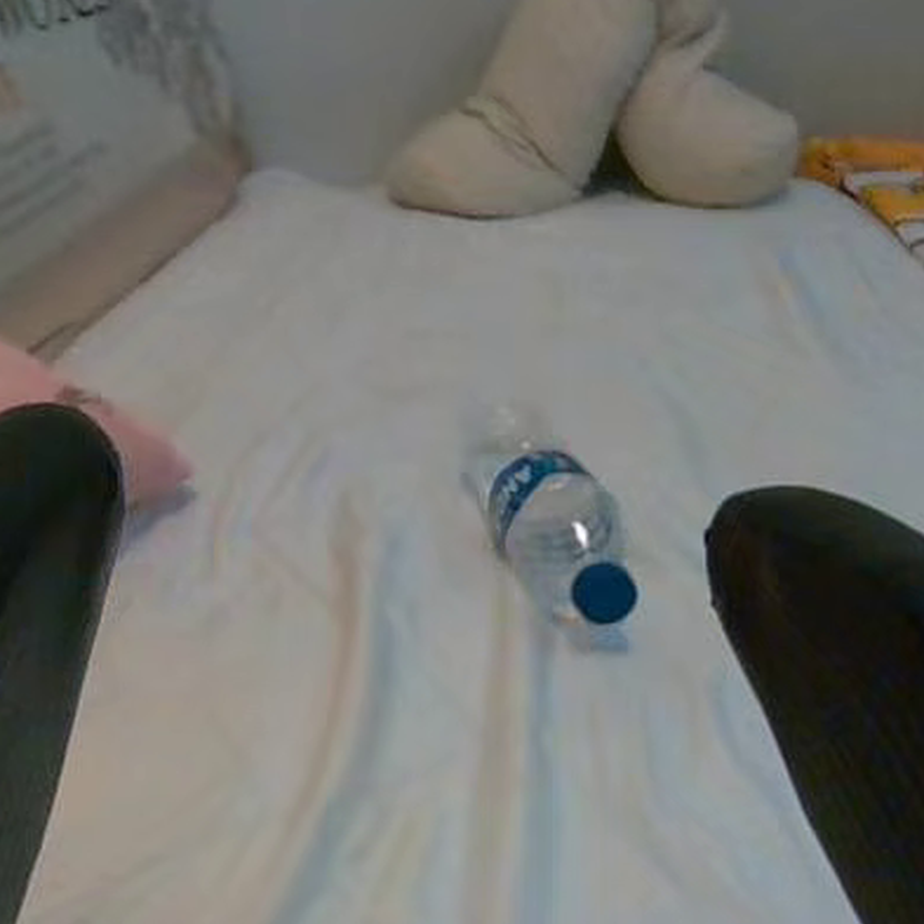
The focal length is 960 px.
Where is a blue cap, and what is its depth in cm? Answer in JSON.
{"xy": [605, 593], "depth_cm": 44.9}
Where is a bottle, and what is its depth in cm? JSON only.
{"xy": [548, 516], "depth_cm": 49.0}
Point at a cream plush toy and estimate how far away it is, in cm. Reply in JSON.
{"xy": [612, 41], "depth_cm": 107.2}
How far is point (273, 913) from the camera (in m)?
0.357
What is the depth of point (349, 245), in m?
1.057
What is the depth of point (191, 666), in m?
0.475
